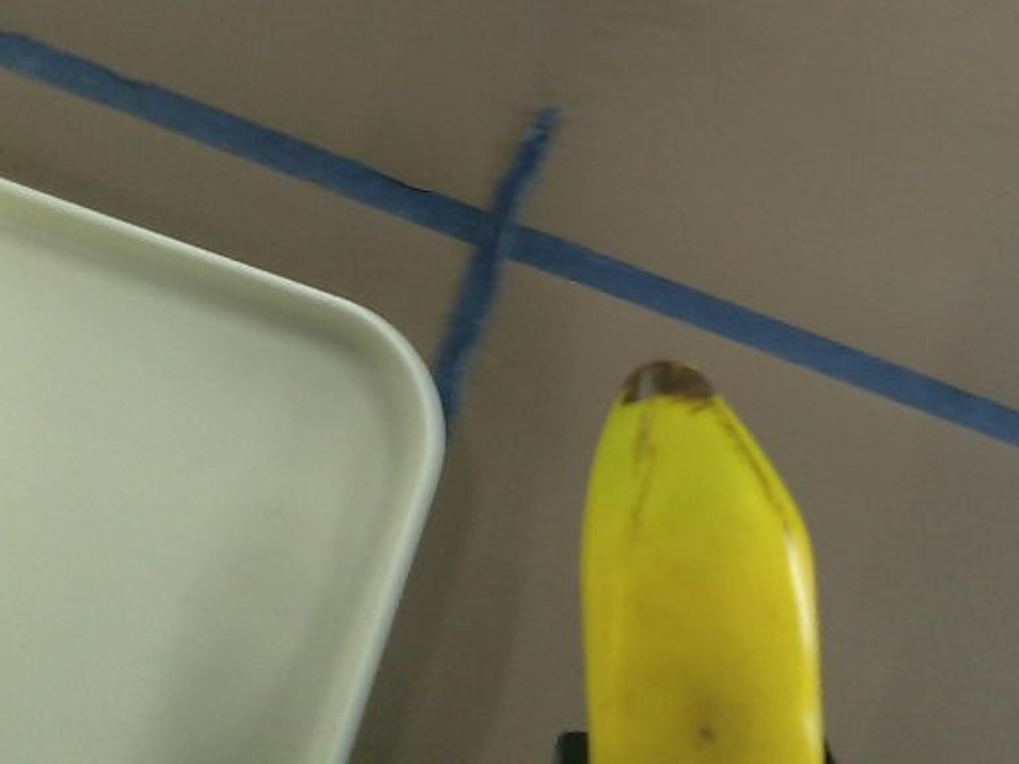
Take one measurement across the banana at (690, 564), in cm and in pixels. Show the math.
True size ≈ 3.6 cm
Edge pixels: (583, 569), (812, 559)
Apparent size = √((812 − 583)² + (569 − 559)²) = 229 px
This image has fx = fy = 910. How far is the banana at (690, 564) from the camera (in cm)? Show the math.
Depth = focal length × true size / apparent size = 910 × 3.6 / 229 = 14.3 cm
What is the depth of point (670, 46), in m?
0.261
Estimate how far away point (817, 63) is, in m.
0.267
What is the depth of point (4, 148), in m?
0.229
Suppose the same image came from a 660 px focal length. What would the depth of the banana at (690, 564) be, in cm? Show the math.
Depth = focal length × true size / apparent size = 660 × 3.6 / 229 = 10.4 cm
